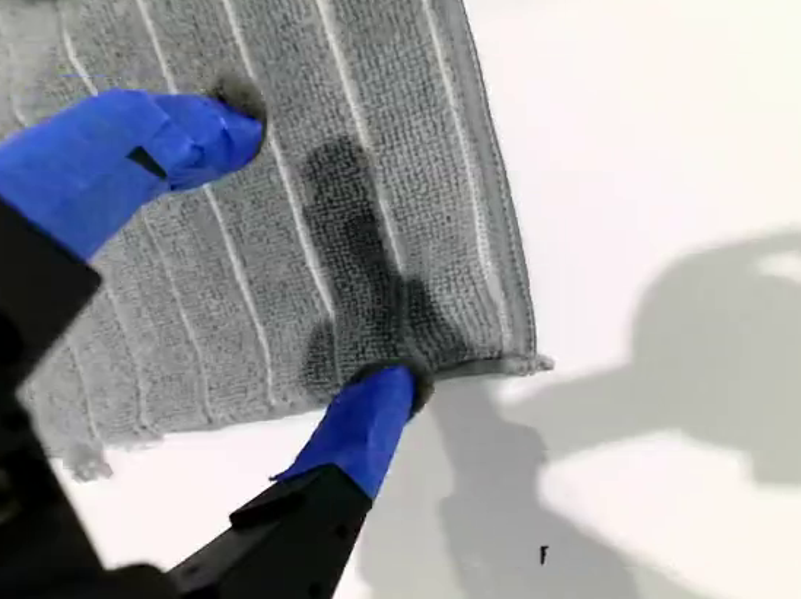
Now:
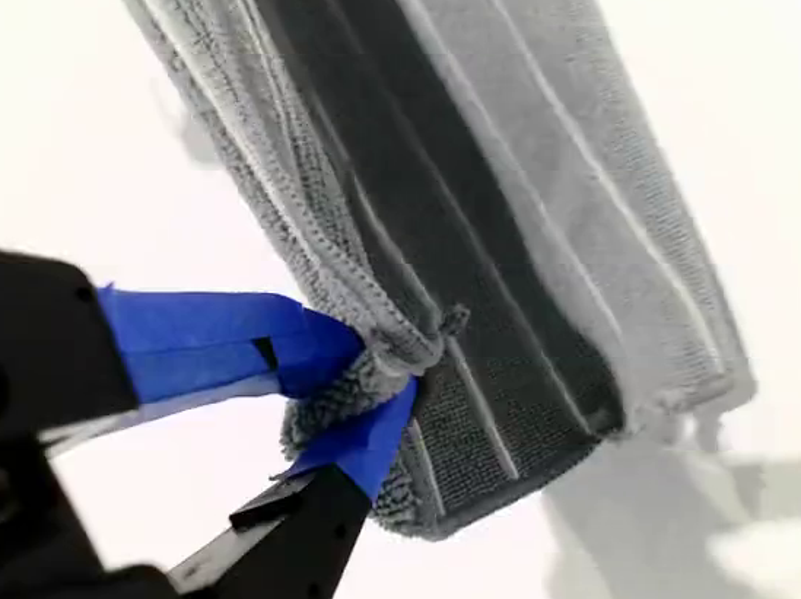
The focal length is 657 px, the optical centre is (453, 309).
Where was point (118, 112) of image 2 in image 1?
out of view
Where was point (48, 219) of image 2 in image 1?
out of view
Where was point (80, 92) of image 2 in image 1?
out of view
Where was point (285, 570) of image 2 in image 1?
on the gripper
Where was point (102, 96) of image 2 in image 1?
out of view
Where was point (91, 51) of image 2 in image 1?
out of view
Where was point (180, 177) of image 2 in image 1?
out of view
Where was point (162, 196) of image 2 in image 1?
out of view
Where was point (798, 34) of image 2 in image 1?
out of view
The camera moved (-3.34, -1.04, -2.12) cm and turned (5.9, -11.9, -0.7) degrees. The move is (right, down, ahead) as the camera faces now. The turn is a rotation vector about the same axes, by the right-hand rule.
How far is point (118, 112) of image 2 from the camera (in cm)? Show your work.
Match in image 1: out of view, so can't triangulate
Estimated depth ≈ 32.2 cm
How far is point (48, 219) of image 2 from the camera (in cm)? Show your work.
Match in image 1: out of view, so can't triangulate
Estimated depth ≈ 37.4 cm
